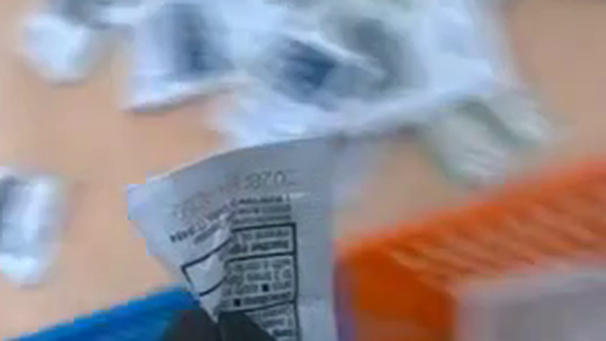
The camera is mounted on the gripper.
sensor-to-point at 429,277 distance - 213 mm
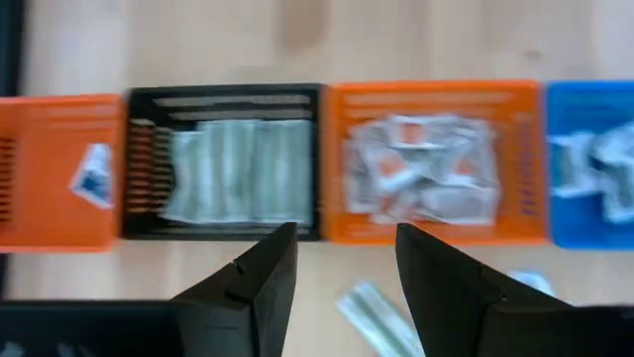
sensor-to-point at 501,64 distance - 273 mm
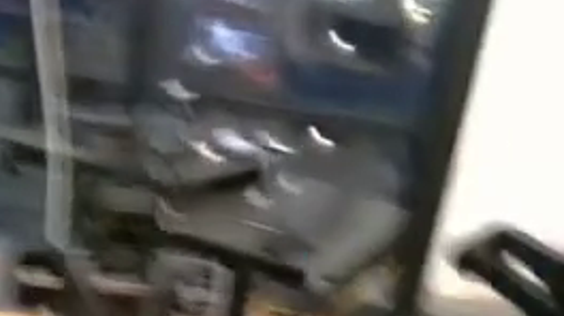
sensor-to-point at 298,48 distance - 2751 mm
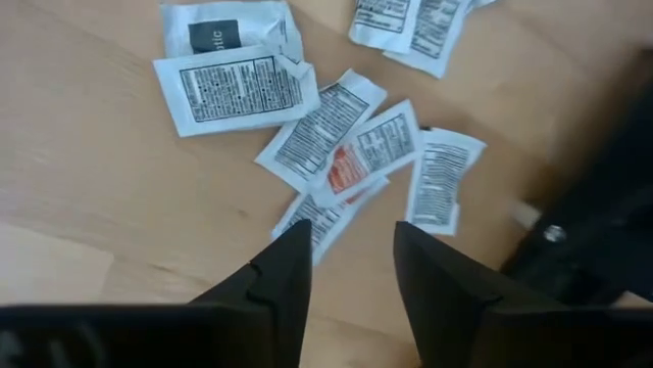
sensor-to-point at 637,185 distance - 164 mm
